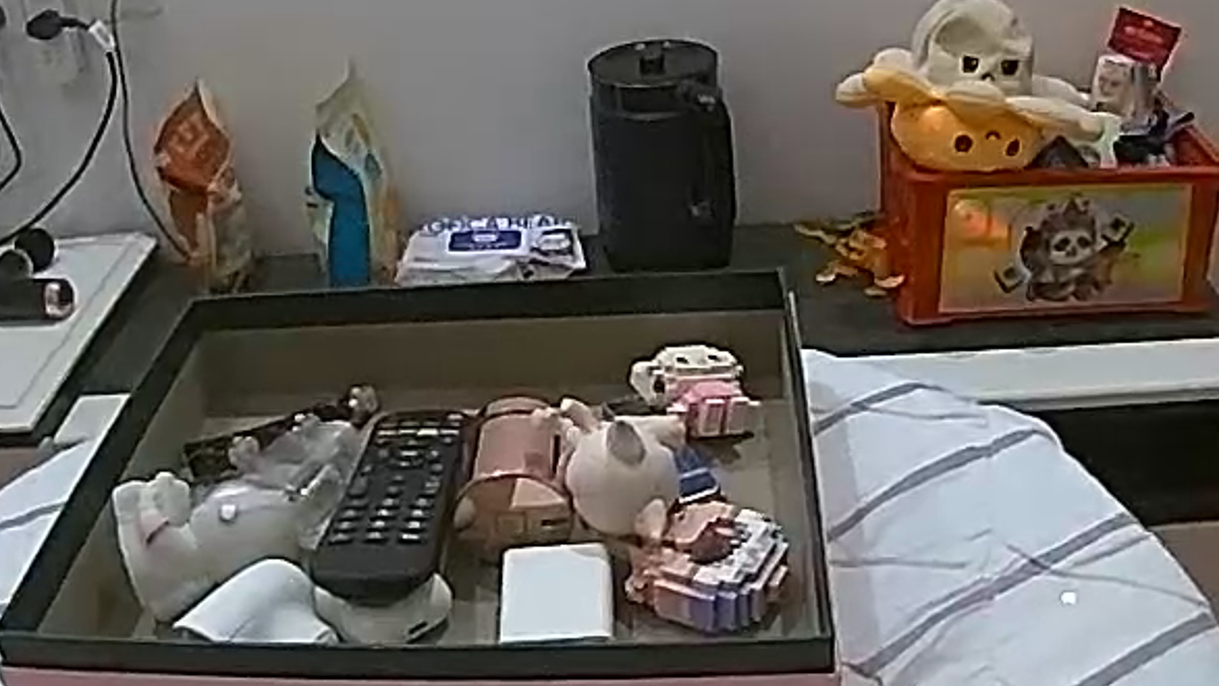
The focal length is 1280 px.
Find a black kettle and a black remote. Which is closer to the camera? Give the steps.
Black kettle: pixel (665, 196), depth ~ 124.7 cm
Black remote: pixel (378, 551), depth ~ 45.3 cm
Comparison: 45.3 < 124.7
Closer to the camera: black remote
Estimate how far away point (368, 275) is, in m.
1.315
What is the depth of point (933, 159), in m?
1.091
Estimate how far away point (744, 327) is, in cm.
56.5
